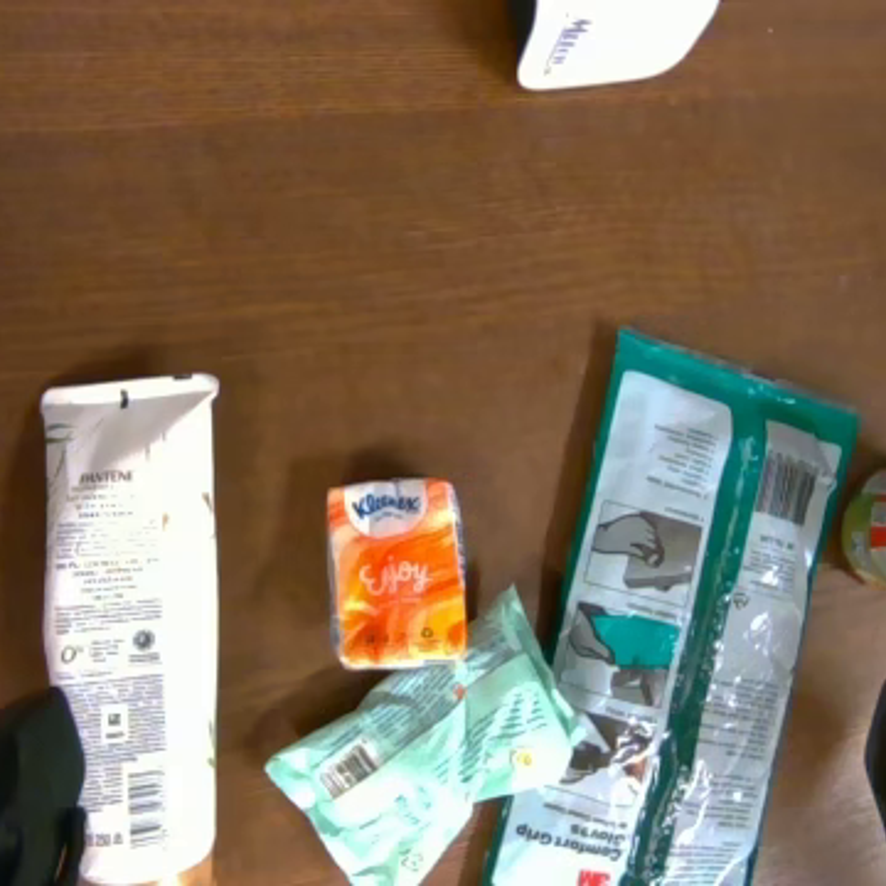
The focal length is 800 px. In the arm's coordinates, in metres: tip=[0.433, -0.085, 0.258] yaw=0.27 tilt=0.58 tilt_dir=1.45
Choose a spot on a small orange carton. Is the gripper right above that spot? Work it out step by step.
Small orange carton: at (397, 557)
Where the gripper would land: (331, 566)
Gap right in the image ≈ 0.027 m
Gap up in the image ≈ 0.004 m
Image right, in the arm's axes = (cos(yaw), sin(yaw)) = (cos(0.27), sin(0.27)) = (0.964, 0.267)
Image up, in the arm's axes = (-sin(yaw), cos(yaw)) = (-0.267, 0.964)
Move = gap right * image right + gap up * image up = 0.027 * (0.964, 0.267) + 0.004 * (-0.267, 0.964) = (0.025, 0.011) m
New position = tip + move = (0.433, -0.085) + (0.025, 0.011) = (0.458, -0.074) m
Length of the move = sqrt(0.025^2 + 0.011^2) = 0.027 m
Lined up (within 0.02 m)? 0.027 >= 0.02, so no
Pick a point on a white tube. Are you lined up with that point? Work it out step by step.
White tube: at (129, 429)
Where the gripper would land: (331, 566)
Gap right in the image ≈ -0.079 m
Gap up in the image ≈ 0.054 m
Image right, in the arm's axes = (cos(yaw), sin(yaw)) = (cos(0.27), sin(0.27)) = (0.964, 0.267)
Image up, in the arm's axes = (-sin(yaw), cos(yaw)) = (-0.267, 0.964)
Move = gap right * image right + gap up * image up = -0.079 * (0.964, 0.267) + 0.054 * (-0.267, 0.964) = (-0.091, 0.031) m
New position = tip + move = (0.433, -0.085) + (-0.091, 0.031) = (0.342, -0.054) m
Length of the move = sqrt((-0.091)^2 + 0.031^2) = 0.096 m
Lined up (within 0.02 m)? 0.096 >= 0.02, so no
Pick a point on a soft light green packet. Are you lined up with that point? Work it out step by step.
Soft light green packet: at (454, 739)
Where the gripper would land: (331, 566)
Gap right in the image ≈ 0.051 m
Gap up in the image ≈ -0.070 m
Image right, in the arm's axes = (cos(yaw), sin(yaw)) = (cos(0.27), sin(0.27)) = (0.964, 0.267)
Image up, in the arm's axes = (-sin(yaw), cos(yaw)) = (-0.267, 0.964)
Move = gap right * image right + gap up * image up = 0.051 * (0.964, 0.267) + (-0.070) * (-0.267, 0.964) = (0.068, -0.054) m
New position = tip + move = (0.433, -0.085) + (0.068, -0.054) = (0.501, -0.139) m
Length of the move = sqrt(0.068^2 + (-0.054)^2) = 0.087 m
Lined up (within 0.02 m)? 0.087 >= 0.02, so no
